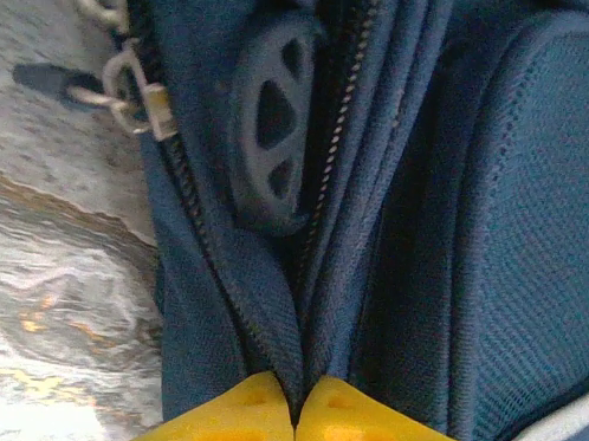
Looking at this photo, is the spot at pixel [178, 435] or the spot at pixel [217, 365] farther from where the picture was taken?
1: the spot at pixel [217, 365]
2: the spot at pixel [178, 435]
1

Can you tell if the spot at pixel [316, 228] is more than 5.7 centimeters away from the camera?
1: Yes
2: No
1

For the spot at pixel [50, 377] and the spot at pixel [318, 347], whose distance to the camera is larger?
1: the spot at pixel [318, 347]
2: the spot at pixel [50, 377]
2

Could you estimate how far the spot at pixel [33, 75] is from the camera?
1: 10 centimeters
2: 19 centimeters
1

